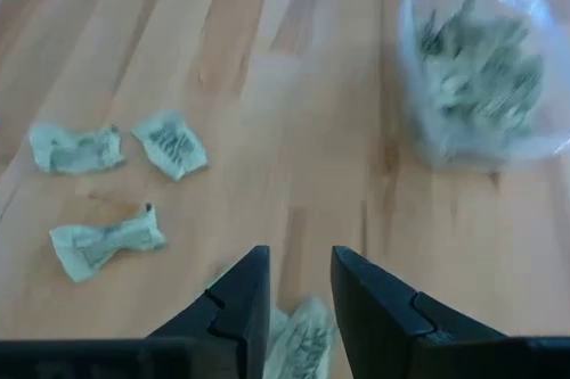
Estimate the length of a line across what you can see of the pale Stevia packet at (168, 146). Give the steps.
Real size ≈ 3.2 cm
Endpoints: (148, 159), (192, 132)
Size in pixels = sqrt((192 - 148)^2 + (159 - 132)^2) = 52 px
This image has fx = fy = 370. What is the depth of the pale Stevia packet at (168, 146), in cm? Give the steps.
Distance from the camera = focal length * real size / size in pixels = 370 * 3.2 / 52 = 22.8 cm
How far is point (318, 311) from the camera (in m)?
0.188
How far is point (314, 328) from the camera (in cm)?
18.3
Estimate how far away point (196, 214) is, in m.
0.217
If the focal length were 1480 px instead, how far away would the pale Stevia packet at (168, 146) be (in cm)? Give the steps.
Distance from the camera = focal length * real size / size in pixels = 1480 * 3.2 / 52 = 91.1 cm
